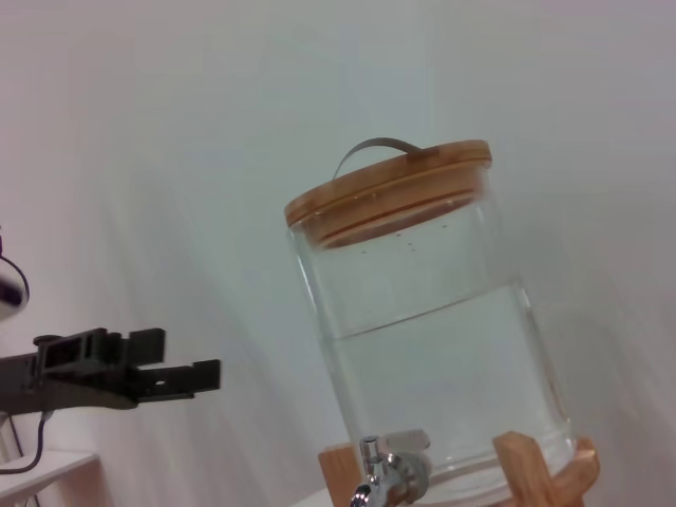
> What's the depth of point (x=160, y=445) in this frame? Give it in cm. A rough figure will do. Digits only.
112
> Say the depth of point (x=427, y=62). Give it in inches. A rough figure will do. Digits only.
24
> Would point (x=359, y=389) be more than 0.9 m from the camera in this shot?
Nope
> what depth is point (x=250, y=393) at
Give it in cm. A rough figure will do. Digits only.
92
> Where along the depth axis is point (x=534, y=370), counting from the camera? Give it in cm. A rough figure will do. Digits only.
40
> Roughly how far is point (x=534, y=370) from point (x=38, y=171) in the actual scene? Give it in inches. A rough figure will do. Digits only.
41
